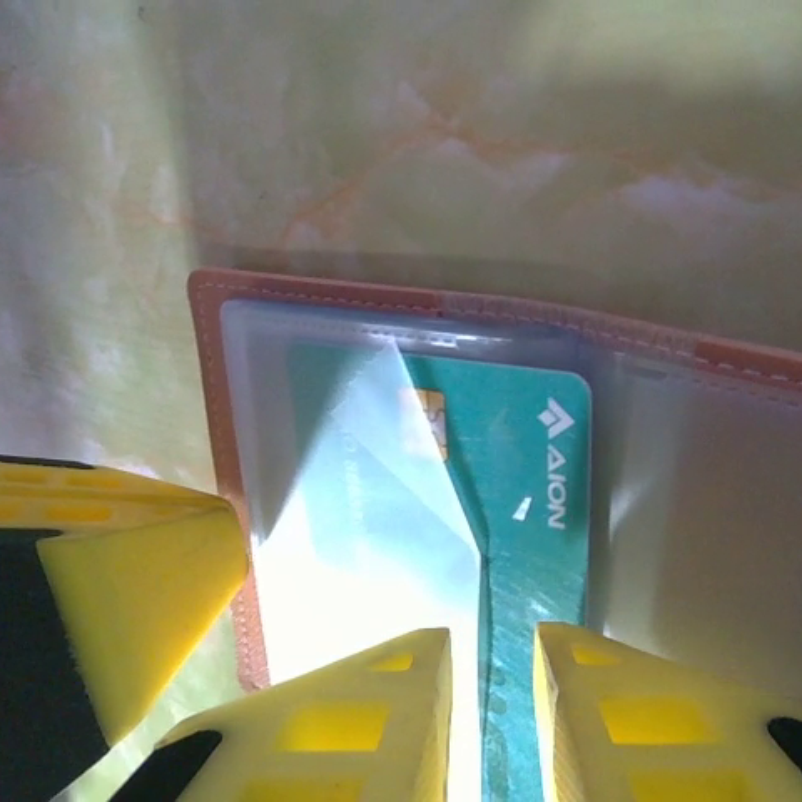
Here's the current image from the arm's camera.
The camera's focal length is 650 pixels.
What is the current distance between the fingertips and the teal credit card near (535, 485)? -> Estimated at 1.0 in.
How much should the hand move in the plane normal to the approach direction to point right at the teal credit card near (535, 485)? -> Go 0.2 in right and 0.8 in up.
